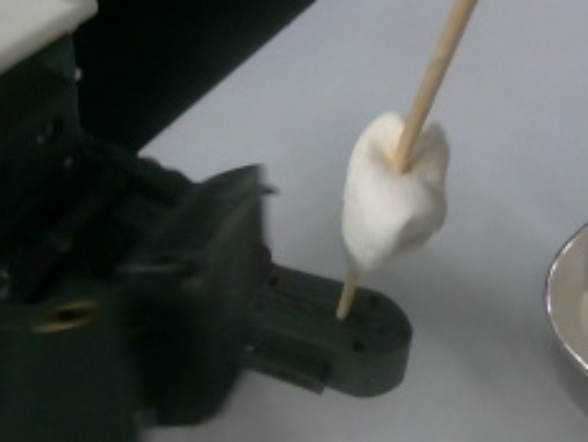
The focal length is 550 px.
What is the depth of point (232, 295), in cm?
8.3
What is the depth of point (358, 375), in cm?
13.4
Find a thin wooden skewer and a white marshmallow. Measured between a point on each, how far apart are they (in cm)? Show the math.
Thin wooden skewer: pixel (410, 131), depth ≈ 8.4 cm
White marshmallow: pixel (393, 202), depth ≈ 9.1 cm
Gap in the image plane ≈ 1.1 cm
Depth gap = 9.1 - 8.4 = 0.7 cm
Distance = sqrt(gap in the image plane^2 + depth gap^2) = sqrt(1.1^2 + 0.7^2) = 1.3 cm
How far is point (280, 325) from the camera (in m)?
0.13
